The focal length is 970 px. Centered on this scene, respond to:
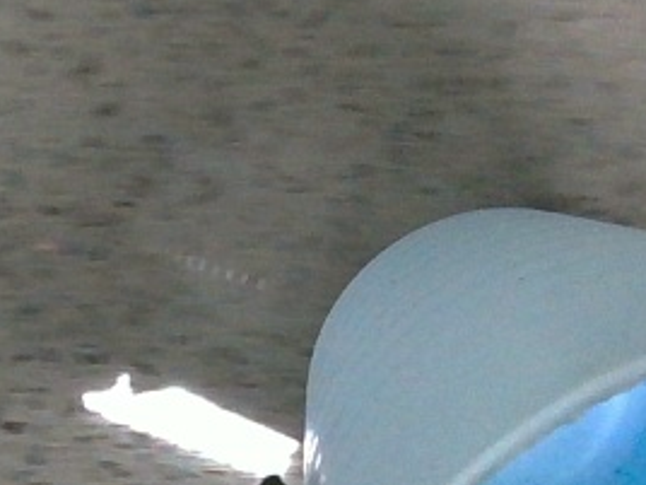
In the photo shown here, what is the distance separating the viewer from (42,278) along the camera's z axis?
0.15m

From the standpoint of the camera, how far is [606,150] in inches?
6.68

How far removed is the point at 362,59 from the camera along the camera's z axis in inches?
6.10

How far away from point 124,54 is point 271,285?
4.3cm

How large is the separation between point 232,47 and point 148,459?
0.221ft

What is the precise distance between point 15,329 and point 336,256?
0.173 ft

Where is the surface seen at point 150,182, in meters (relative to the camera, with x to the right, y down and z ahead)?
(-0.027, -0.009, 0.148)

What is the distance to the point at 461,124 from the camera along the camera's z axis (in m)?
0.16

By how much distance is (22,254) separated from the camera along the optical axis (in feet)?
0.47

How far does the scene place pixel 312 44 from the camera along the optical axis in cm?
15.2

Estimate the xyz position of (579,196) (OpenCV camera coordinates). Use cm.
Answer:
(4.3, -0.7, 17.0)

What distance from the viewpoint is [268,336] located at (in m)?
0.16

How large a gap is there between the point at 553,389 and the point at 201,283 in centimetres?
9.1

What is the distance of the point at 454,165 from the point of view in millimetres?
162

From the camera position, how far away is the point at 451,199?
0.16 metres

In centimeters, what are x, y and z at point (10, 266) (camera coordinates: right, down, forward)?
(-4.8, 0.4, 14.4)

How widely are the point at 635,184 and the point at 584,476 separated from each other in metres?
0.05
